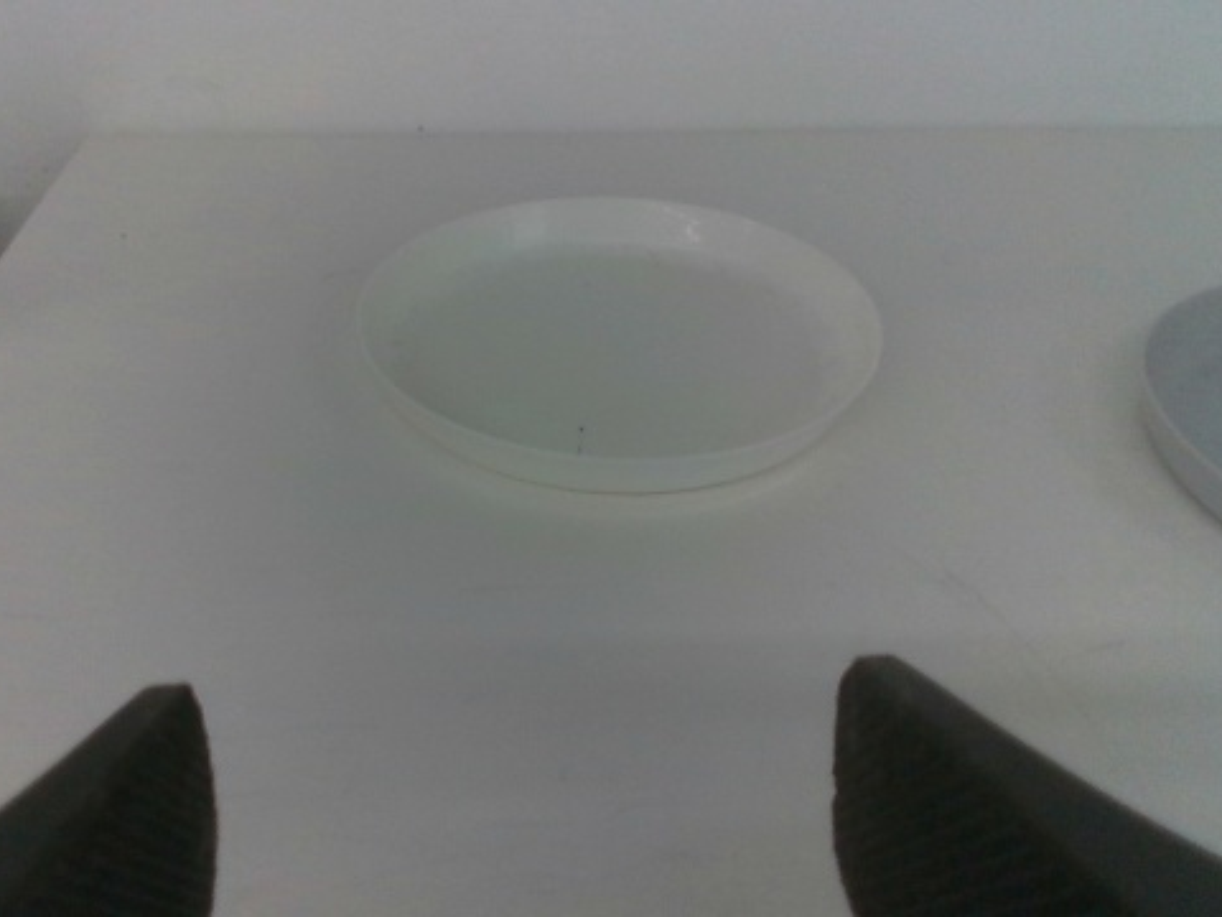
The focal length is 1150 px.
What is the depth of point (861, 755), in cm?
10.9
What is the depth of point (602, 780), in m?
0.266
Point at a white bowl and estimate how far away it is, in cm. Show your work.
Pixel: (625, 345)
Opposite edges: (365, 345), (879, 345)
Apparent span = 879 - 365 = 514 px
Real span ≈ 17.7 cm
Distance = focal length · real span / apparent span = 1150 · 17.7 / 514 = 39.6 cm
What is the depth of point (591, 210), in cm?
48.0
